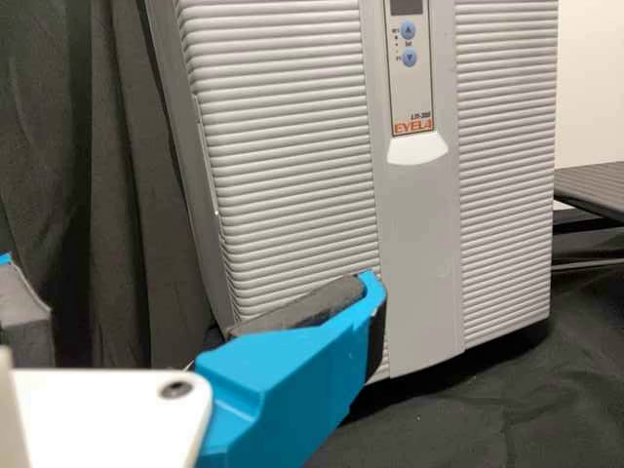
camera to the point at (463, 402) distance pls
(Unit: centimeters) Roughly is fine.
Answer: 37 centimeters.
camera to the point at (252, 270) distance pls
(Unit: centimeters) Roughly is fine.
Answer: 31 centimeters.
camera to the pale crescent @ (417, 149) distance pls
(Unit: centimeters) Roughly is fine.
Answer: 33 centimeters.
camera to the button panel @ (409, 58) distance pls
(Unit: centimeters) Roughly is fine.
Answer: 31 centimeters.
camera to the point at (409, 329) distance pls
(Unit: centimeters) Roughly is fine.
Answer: 36 centimeters.
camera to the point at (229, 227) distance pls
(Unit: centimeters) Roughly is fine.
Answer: 30 centimeters.
